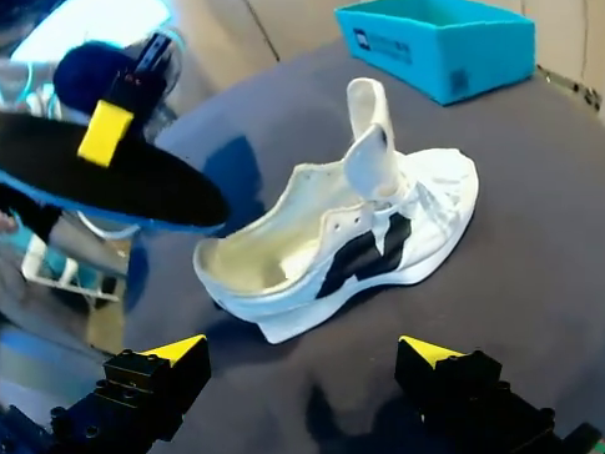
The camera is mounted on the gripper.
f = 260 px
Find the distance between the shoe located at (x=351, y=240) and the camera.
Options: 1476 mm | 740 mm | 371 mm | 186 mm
186 mm
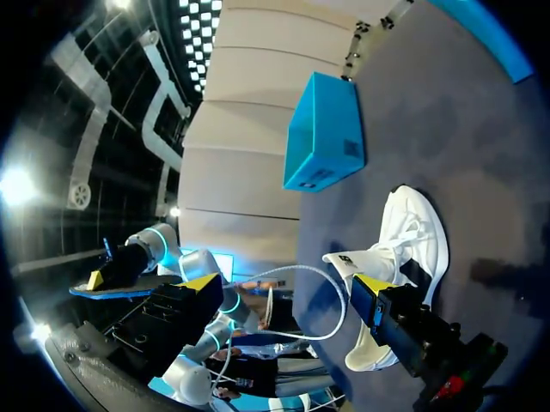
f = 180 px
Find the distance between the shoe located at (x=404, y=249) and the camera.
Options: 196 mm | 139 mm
196 mm
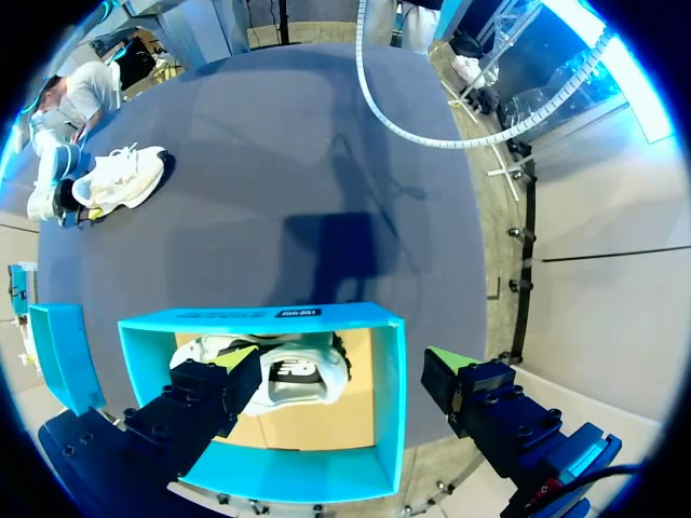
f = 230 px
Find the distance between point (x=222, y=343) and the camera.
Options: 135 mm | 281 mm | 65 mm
281 mm
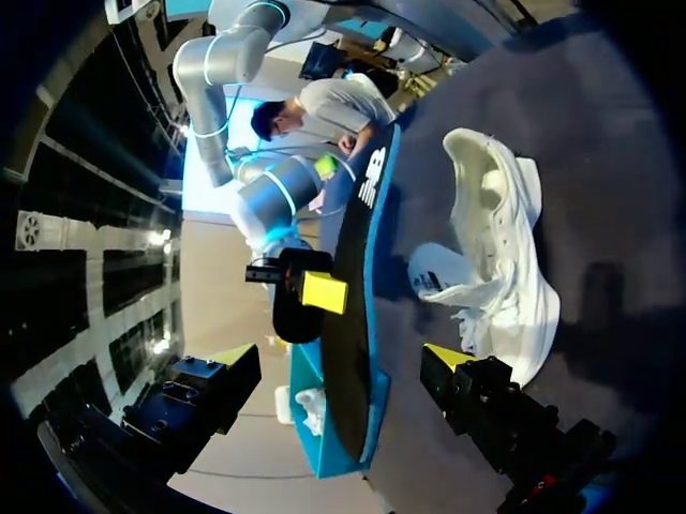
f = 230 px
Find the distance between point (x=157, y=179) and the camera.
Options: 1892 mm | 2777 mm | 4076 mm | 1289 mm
4076 mm
